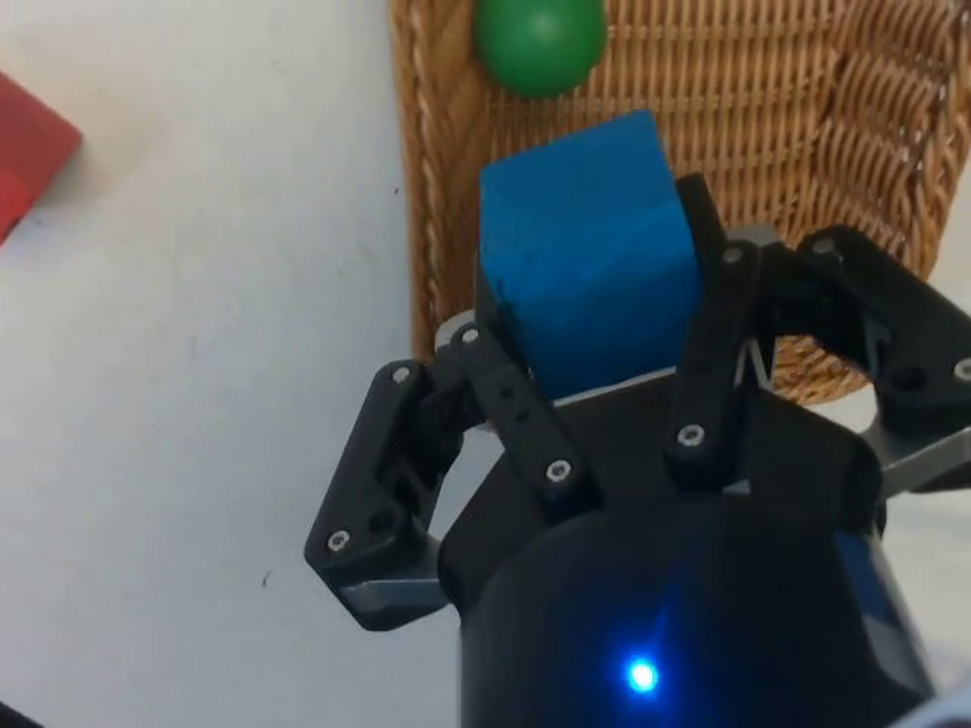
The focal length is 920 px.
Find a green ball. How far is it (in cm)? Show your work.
Pixel: (537, 41)
Edge pixels: (477, 49), (603, 49)
Size in the image = 603 − 477 = 126 px
True size ≈ 4.0 cm
Depth = focal length × true size ÷ size in the image = 920 × 4.0 ÷ 126 = 29.2 cm
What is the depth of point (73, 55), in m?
0.341
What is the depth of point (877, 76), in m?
0.323
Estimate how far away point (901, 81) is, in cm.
31.4
